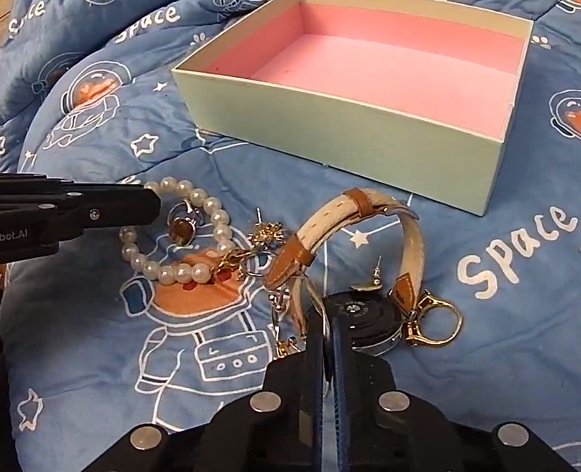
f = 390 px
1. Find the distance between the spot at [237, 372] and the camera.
About 0.152 m.
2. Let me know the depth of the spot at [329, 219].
About 0.131 m.
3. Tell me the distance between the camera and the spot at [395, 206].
About 0.133 m.
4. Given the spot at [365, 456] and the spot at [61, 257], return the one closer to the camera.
The spot at [365, 456].
